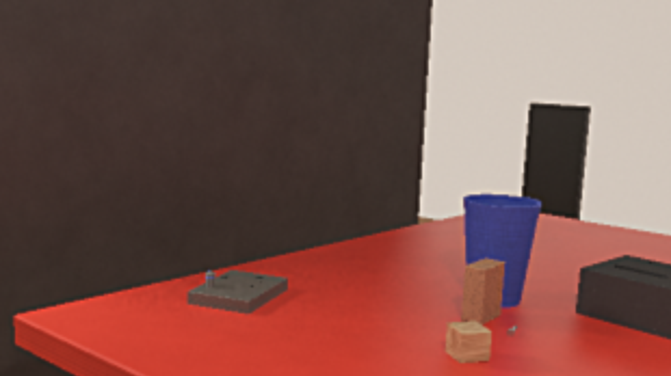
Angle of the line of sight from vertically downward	81°
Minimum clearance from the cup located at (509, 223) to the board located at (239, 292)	0.187 m
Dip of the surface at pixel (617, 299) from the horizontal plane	90°
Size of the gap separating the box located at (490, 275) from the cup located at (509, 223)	0.015 m
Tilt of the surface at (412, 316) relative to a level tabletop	0°
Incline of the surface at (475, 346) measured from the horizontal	90°
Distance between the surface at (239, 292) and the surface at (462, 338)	0.235 m
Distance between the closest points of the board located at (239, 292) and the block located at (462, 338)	0.192 m
